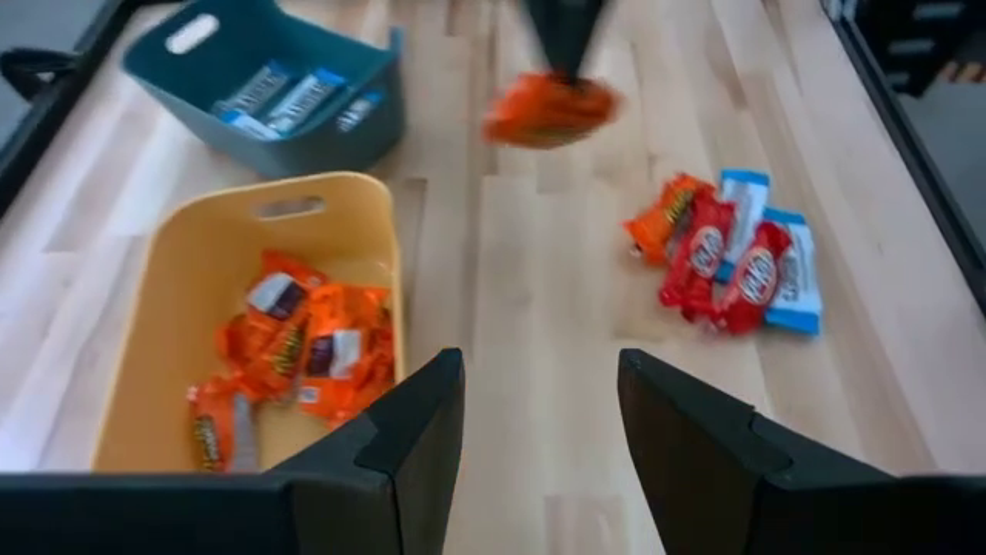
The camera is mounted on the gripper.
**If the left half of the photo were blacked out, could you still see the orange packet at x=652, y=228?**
Yes.

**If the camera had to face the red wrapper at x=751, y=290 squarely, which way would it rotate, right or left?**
Right.

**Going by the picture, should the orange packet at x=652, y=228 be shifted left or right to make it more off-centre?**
Right.

